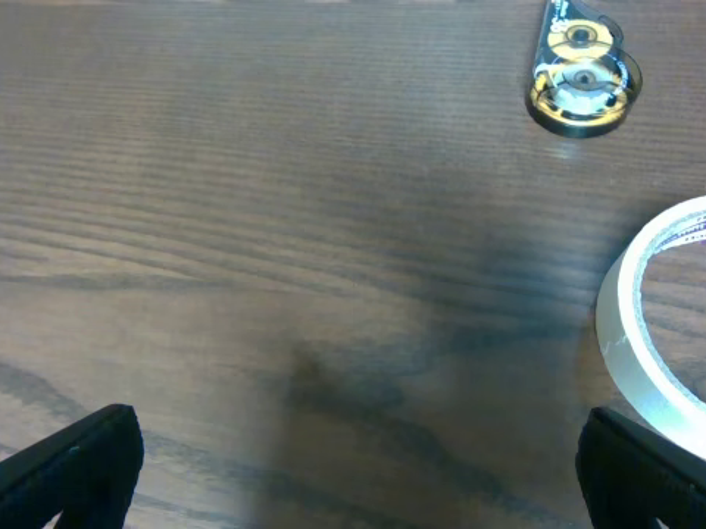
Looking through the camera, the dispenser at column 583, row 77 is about 8.4 inches away.
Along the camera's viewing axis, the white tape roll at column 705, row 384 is 6.4 inches out.
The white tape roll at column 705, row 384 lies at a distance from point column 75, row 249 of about 10.4 inches.
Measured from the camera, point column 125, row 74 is 10.8 inches away.
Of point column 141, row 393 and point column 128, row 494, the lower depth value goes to point column 128, row 494.
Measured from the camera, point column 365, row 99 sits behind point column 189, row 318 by 1.6 inches.
